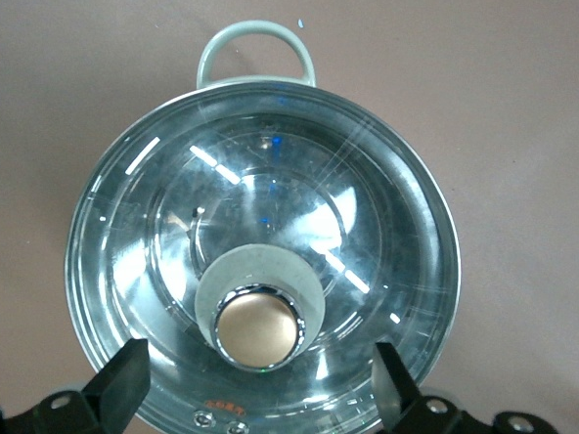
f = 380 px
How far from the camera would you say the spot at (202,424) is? 234 mm.
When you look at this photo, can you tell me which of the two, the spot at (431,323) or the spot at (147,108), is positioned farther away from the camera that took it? I'd go with the spot at (147,108).
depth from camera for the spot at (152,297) I'd say 263 mm.
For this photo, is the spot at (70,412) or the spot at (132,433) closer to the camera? The spot at (70,412).
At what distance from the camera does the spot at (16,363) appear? Its depth is about 371 mm.
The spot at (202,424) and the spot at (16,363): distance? It's about 259 mm.
